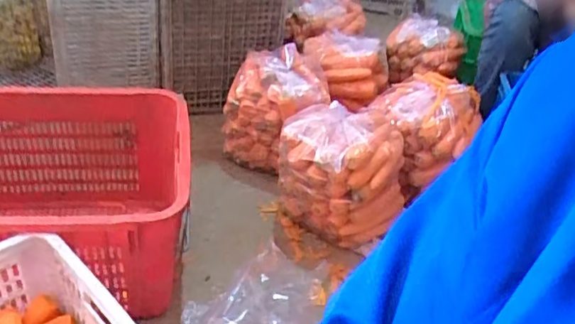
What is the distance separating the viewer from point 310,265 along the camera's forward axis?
4.176 feet

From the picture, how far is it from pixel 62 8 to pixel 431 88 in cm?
139.8

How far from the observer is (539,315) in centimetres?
21.5

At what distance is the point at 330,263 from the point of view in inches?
49.53

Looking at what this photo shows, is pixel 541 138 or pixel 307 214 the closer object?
pixel 541 138

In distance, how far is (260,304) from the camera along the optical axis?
3.682 ft

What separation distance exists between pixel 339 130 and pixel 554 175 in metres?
0.909

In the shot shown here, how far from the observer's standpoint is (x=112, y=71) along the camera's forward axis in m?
2.040

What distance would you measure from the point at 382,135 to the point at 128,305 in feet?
2.073

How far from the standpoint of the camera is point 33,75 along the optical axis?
2181 millimetres

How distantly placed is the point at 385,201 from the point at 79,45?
1257mm

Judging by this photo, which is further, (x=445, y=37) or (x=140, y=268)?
(x=445, y=37)

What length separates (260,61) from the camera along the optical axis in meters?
1.418

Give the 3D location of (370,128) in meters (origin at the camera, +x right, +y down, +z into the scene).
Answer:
(0.182, -0.073, 1.205)

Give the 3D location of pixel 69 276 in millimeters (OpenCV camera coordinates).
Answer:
(-341, 179, 864)

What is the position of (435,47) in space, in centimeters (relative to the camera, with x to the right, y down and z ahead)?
(42.7, -32.9, 159.6)

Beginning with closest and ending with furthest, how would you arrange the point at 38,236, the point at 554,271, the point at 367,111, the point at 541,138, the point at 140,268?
the point at 554,271
the point at 541,138
the point at 38,236
the point at 140,268
the point at 367,111

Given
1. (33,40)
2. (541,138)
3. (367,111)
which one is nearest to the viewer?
(541,138)

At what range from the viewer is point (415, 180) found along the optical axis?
1338mm

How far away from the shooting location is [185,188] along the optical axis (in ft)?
3.423

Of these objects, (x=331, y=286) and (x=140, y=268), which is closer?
(x=140, y=268)

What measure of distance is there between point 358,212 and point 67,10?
4.664ft

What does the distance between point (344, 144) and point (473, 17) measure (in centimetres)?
88.9
